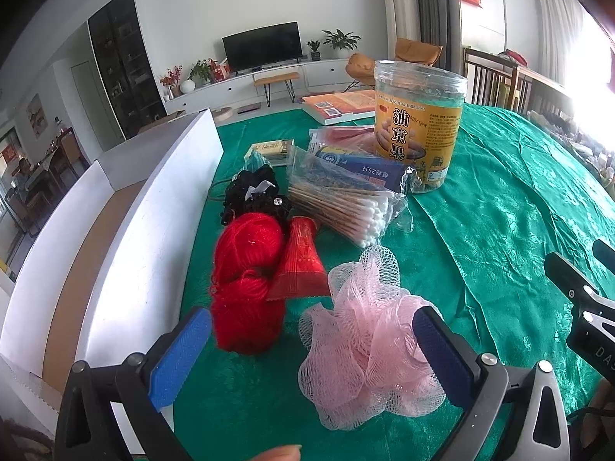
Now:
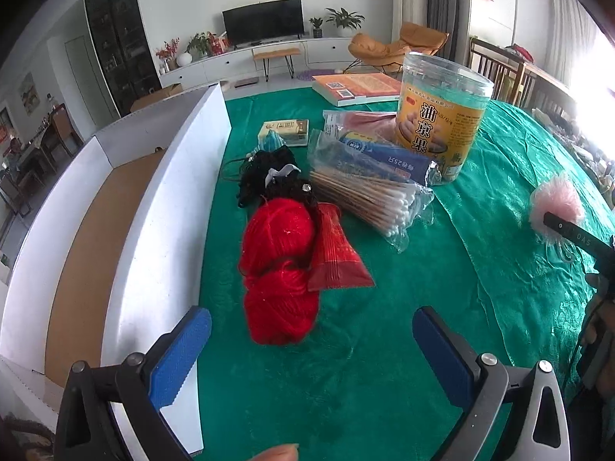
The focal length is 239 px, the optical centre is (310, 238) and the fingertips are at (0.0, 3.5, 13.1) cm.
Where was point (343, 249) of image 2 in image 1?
[305, 260]
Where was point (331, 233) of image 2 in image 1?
[296, 244]
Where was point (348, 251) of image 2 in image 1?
[310, 262]
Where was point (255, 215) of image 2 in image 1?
[226, 229]
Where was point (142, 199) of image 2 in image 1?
[125, 217]
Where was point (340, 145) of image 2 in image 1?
[316, 160]
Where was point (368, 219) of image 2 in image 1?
[342, 230]
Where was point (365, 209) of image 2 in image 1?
[338, 220]
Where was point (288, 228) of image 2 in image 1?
[254, 239]
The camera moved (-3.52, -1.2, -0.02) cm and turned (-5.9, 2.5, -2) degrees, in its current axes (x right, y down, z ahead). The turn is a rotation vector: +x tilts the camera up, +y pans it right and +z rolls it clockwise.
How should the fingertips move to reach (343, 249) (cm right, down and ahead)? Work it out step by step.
Same point in image 1: (305, 260)
Lens distortion: small
Corrected for the turn = (305, 260) rotated by (5.9, -2.5, 2) degrees = (294, 235)
Parallax in x = 294 - 343 = -49 px
Pixels from centre = 294 - 310 = -16 px
Depth = (focal length × move right - pixels from centre × move ahead) / parallax = (239 × (-3.52) - (-16) × (-0.02)) / (-49) = (-841.28 - 0.32) / (-49) = -841.6 / (-49) = 17.2 cm
Right of the camera = (x - centre x) × depth / focal length = (343 - 310) × 17.2 / 239 = 2.4 cm
Down from the camera = (y - centre y) × depth / focal length = (249 - 238) × 17.2 / 239 = 0.8 cm
From the fingertips = (right, down, depth) - fingertips = (2.4, 0.8, 17.2) - (0.0, 3.5, 13.1) = (2.4, -2.7, 4.1) cm
Between the fingers? no
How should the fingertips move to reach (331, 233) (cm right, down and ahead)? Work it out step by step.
Same point in image 1: (296, 244)
Lens distortion: small
Corrected for the turn = (296, 244) rotated by (5.9, -2.5, 2) degrees = (286, 219)
Parallax in x = 286 - 331 = -45 px
Pixels from centre = 286 - 310 = -24 px
Depth = (focal length × move right - pixels from centre × move ahead) / parallax = (239 × (-3.52) - (-24) × (-0.02)) / (-45) = (-841.28 - 0.48) / (-45) = -841.76 / (-45) = 18.7 cm
Right of the camera = (x - centre x) × depth / focal length = (331 - 310) × 18.7 / 239 = 1.6 cm
Down from the camera = (y - centre y) × depth / focal length = (233 - 238) × 18.7 / 239 = -0.4 cm
From the fingertips = (right, down, depth) - fingertips = (1.6, -0.4, 18.7) - (0.0, 3.5, 13.1) = (1.6, -3.9, 5.6) cm
Between the fingers? no
